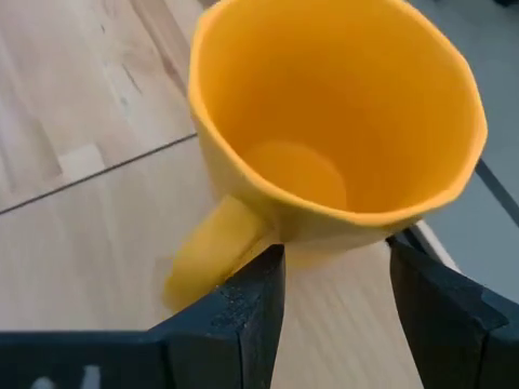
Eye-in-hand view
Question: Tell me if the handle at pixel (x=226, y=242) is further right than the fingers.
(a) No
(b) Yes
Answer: a

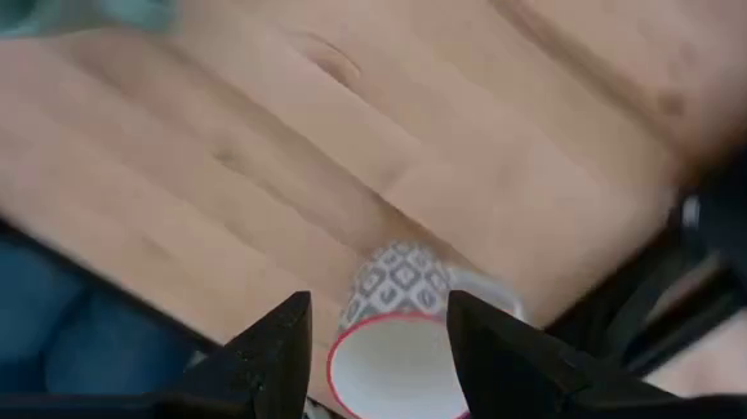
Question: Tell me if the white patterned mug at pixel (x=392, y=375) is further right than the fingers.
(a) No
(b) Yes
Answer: b

